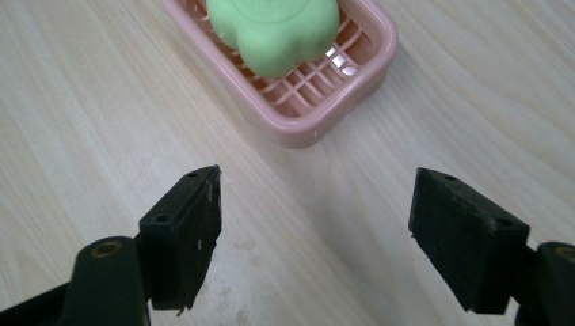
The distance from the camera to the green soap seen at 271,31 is 0.133m.
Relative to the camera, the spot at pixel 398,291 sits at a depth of 0.164m.
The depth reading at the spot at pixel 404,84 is 0.179m.
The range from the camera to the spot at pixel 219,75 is 0.160m.
